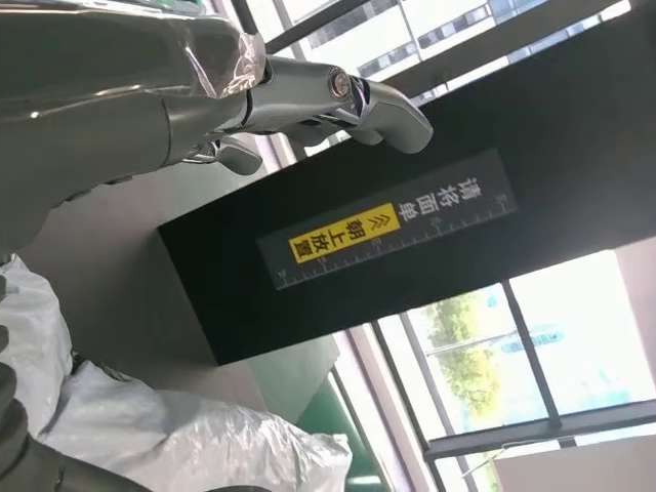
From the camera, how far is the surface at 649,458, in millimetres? Approximately 2894 millimetres
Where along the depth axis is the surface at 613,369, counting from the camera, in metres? Approximately 3.003 metres
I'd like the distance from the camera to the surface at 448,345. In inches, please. Approximately 132.9 inches
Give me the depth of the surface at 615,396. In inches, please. Approximately 119.4 inches
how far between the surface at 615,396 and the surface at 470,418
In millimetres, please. Approximately 988 millimetres
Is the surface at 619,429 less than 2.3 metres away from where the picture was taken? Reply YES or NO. NO
